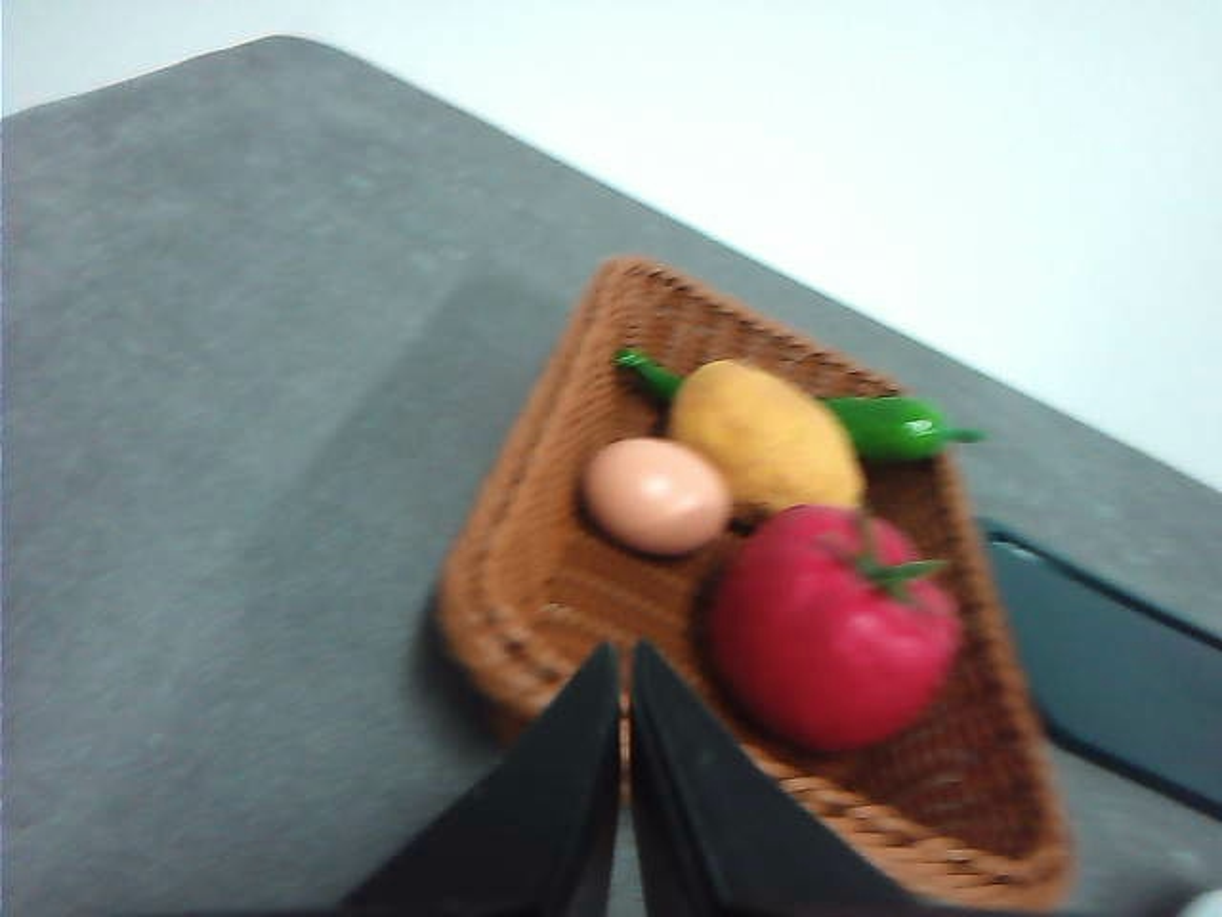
As for the egg at 655,495 and the brown woven wicker basket at 948,803, the farther away is the egg.
The true width of the egg at 655,495 is 4.3 cm.
The longest visible dimension of the egg at 655,495 is 6.0 cm.
